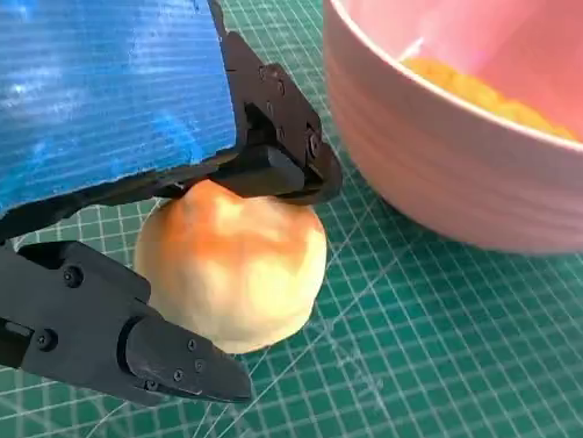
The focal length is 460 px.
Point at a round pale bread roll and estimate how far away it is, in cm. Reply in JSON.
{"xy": [234, 266], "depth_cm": 12.8}
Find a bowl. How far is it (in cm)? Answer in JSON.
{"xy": [489, 177], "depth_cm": 15.0}
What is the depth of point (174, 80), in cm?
6.8
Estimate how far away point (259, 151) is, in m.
0.112
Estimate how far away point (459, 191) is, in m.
0.163
